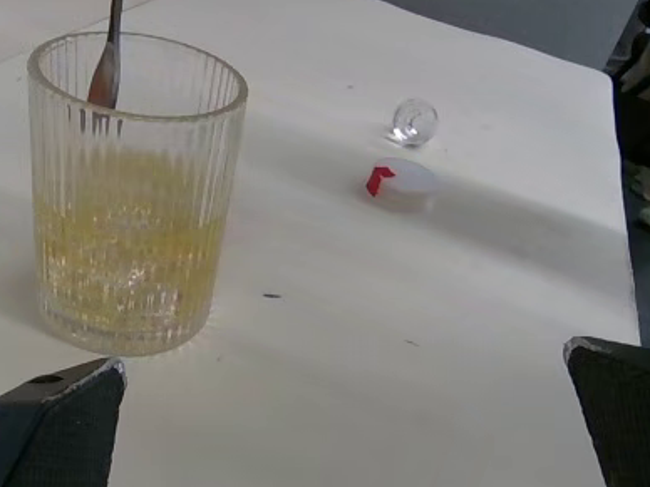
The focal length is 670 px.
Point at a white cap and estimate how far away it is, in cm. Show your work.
Pixel: (404, 184)
Endpoints: (371, 175), (433, 195)
Apparent size = √((433 − 371)² + (195 − 175)²) = 65 px
True size ≈ 3.8 cm
Distance = focal length × true size ÷ apparent size = 670 × 3.8 ÷ 65 = 39.2 cm
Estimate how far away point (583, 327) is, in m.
0.317
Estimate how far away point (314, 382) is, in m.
0.254
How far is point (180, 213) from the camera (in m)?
0.217
